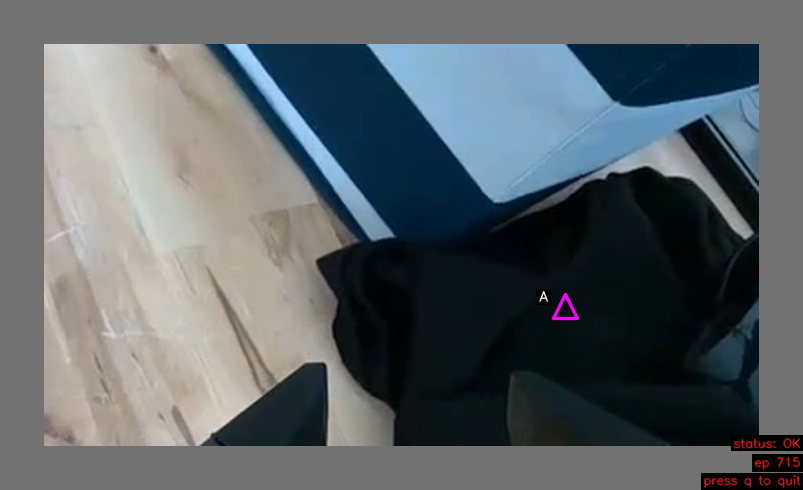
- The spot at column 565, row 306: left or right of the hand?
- Measured against the claw, the spot at column 565, row 306 lies right.
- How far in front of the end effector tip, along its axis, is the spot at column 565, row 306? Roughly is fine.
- In the gripper's forward direction, the gap from the tips to the spot at column 565, row 306 measures 0.13 metres.
